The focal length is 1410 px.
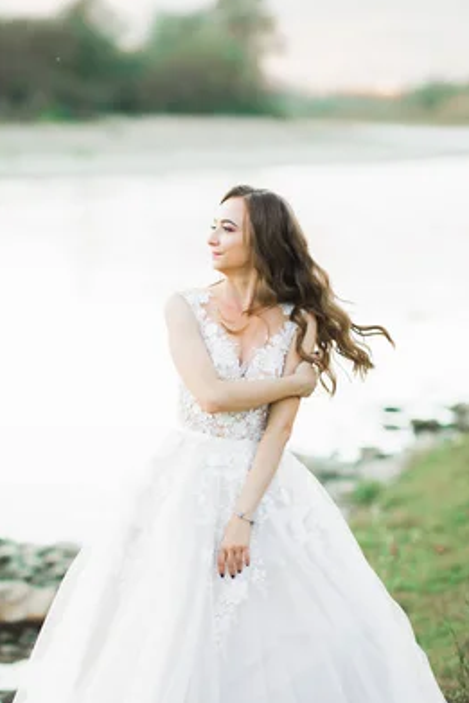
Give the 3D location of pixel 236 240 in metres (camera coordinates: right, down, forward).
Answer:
(0.01, -0.35, 4.44)

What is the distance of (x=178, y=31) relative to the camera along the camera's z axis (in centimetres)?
3418

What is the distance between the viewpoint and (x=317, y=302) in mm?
4547

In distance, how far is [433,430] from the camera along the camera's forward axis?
41.4 feet

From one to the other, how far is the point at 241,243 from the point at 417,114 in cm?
2969

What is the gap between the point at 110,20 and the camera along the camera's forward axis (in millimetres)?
32325

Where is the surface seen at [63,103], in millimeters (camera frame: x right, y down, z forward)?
(-3706, -5383, 30561)

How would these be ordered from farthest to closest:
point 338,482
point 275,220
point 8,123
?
point 8,123
point 338,482
point 275,220

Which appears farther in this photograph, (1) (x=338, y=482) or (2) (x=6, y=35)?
(2) (x=6, y=35)

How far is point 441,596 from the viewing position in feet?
25.6

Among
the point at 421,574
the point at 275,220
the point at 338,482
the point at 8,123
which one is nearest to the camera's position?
the point at 275,220

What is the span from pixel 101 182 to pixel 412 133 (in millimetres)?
10403

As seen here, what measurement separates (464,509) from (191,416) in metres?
5.37

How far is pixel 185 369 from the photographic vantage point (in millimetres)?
4361

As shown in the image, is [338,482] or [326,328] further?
[338,482]

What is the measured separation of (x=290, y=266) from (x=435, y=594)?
12.8ft

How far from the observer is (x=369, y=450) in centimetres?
1189

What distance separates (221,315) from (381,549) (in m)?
4.66

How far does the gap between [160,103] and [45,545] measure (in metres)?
24.2

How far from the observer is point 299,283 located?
177 inches

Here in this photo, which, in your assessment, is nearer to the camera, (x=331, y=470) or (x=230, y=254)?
(x=230, y=254)

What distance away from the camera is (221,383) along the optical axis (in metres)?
4.31

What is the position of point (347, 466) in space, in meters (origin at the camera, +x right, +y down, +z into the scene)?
(0.91, 0.93, 11.35)
